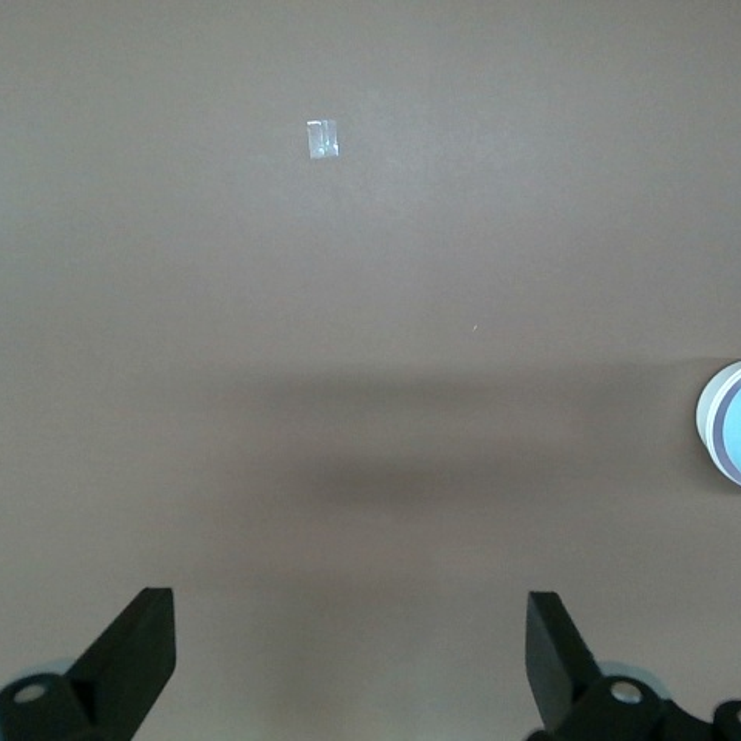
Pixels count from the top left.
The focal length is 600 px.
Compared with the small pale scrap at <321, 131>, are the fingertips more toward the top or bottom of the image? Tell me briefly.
The fingertips are nearer the bottom of the image than the small pale scrap at <321, 131>.
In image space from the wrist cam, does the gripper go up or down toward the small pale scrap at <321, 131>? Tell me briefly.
Move up in the image.
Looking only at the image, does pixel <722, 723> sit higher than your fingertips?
No.
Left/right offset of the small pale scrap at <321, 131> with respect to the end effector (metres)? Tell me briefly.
It comes to 0.049 meters left.
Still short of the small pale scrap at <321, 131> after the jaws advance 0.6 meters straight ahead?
no
